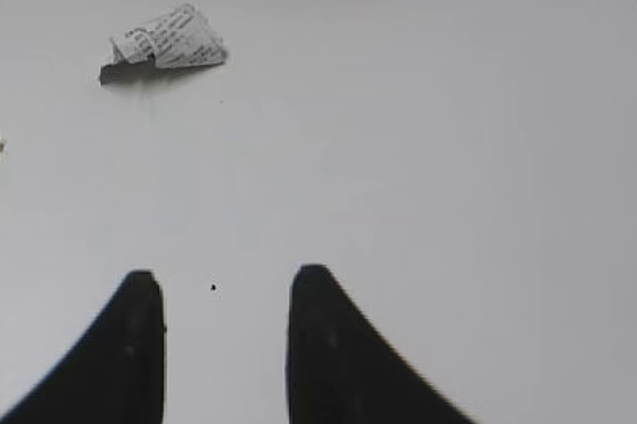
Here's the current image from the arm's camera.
To get my fingers lined up with the paper seen at column 161, row 42, which way and how far do I move sideways?
[A] 1.3 in right
[B] 1.3 in left

B

Tell me the distance from the camera to the paper seen at column 161, row 42.
[A] 32.2 in
[B] 17.0 in

B

